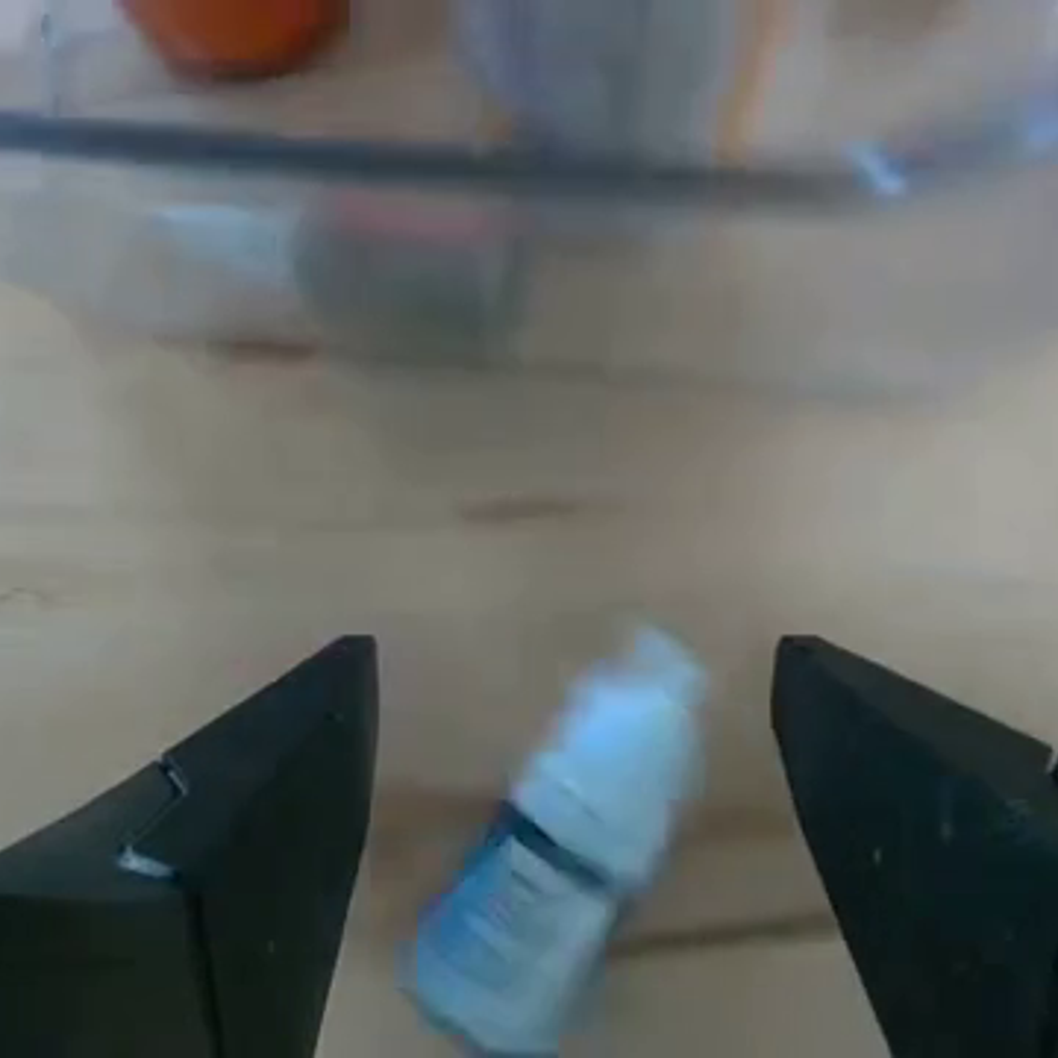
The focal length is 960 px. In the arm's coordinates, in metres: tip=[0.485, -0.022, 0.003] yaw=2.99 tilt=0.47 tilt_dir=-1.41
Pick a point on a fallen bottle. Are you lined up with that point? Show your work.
Fallen bottle: at (571, 824)
Where the gripper would land: (605, 682)
Error right in the picture ≈ -0.004 m
Error up in the picture ≈ -0.016 m
Picture right, in the arm's axes = (cos(yaw), sin(yaw)) = (cos(2.99), sin(2.99)) = (-0.989, 0.151)
Picture up, in the arm's axes = (-sin(yaw), cos(yaw)) = (-0.151, -0.989)
Move = error right × picture right + error up × picture up = -0.004 × (-0.989, 0.151) + (-0.016) × (-0.151, -0.989) = (0.006, 0.015) m
New position = tip + move = (0.485, -0.022) + (0.006, 0.015) = (0.491, -0.007) m
Distance to move = √(0.006² + 0.015²) = 0.016 m
Lined up (within 0.02 m)? 0.016 < 0.02, so yes
